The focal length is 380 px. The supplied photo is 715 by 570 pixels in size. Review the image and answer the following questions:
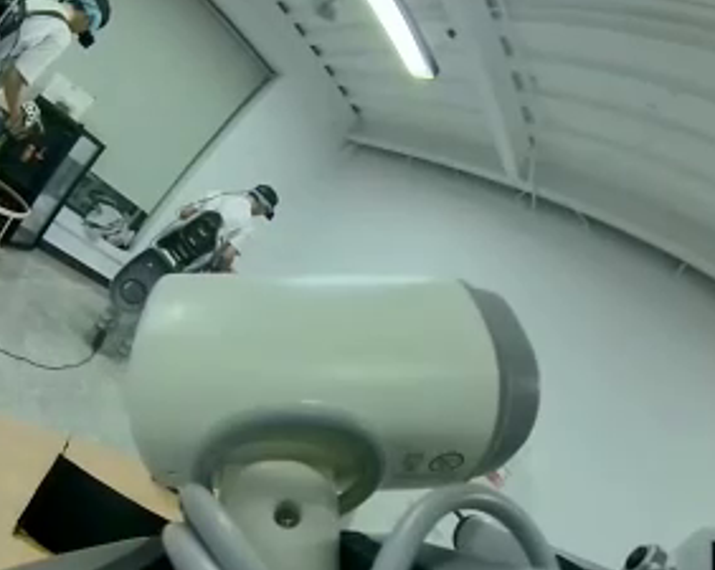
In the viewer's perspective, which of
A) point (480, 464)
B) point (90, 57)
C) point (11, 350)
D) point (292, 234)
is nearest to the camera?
point (480, 464)

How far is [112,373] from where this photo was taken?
1.88 meters

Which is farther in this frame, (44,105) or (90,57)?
(90,57)

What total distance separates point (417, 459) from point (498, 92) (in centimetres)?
251.0

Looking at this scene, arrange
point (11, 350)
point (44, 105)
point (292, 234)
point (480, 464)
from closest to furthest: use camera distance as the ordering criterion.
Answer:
point (480, 464)
point (11, 350)
point (44, 105)
point (292, 234)

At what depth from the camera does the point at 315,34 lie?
3068 mm

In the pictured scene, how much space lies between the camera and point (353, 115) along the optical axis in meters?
3.92

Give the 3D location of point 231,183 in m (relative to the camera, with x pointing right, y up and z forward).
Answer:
(-1.115, 0.965, 3.392)

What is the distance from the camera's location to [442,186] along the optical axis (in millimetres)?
3156

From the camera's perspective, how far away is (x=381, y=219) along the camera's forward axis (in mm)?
3262

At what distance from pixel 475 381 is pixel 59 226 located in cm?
347.0

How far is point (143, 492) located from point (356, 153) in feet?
12.32

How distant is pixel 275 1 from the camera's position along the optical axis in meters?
2.95

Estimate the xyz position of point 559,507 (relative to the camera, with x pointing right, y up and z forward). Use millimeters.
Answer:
(1042, -1026, 1647)

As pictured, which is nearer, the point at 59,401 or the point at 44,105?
the point at 59,401

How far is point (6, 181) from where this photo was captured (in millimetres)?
1930

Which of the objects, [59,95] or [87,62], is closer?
[59,95]

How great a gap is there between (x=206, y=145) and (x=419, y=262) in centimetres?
212.1

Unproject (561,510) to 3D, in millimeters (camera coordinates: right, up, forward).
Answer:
(1053, -1034, 1636)

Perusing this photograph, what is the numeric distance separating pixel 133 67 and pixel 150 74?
157 mm

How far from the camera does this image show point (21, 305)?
1642 millimetres

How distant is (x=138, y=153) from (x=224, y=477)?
11.470ft

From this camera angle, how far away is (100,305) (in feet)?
8.40
